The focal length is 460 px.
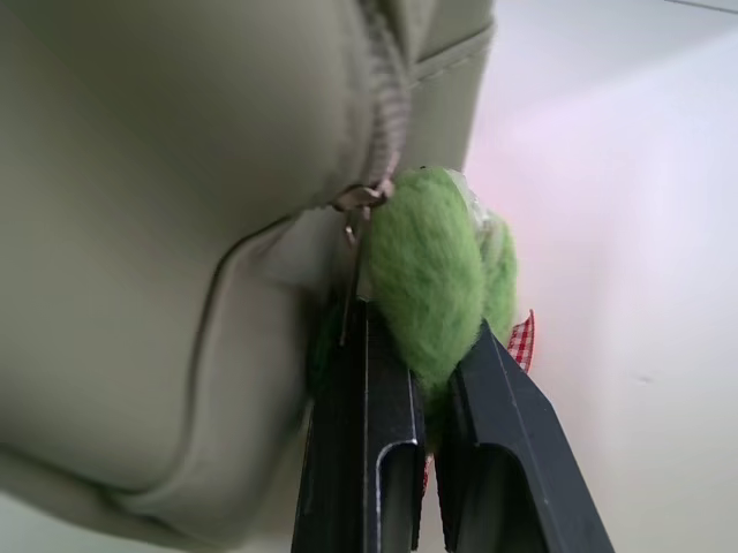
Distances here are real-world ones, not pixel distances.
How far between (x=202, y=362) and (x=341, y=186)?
0.100 ft

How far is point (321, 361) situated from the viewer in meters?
0.078

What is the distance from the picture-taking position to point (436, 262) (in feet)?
0.211

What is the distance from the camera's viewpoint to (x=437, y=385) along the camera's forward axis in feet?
0.214

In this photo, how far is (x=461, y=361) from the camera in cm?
6.5

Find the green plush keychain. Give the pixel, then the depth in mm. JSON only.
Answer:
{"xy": [432, 271], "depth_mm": 64}

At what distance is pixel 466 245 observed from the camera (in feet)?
0.215

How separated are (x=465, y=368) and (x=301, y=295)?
2.8cm

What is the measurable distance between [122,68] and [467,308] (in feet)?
0.179

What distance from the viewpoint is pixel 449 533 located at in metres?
0.068

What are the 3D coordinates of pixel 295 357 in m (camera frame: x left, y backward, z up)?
(0.011, -0.075, -0.013)

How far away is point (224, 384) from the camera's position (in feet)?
0.208

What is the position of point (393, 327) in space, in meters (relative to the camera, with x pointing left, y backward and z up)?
(-0.004, -0.067, -0.007)

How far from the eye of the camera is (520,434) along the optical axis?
59 millimetres

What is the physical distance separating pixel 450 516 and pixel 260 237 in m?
0.049
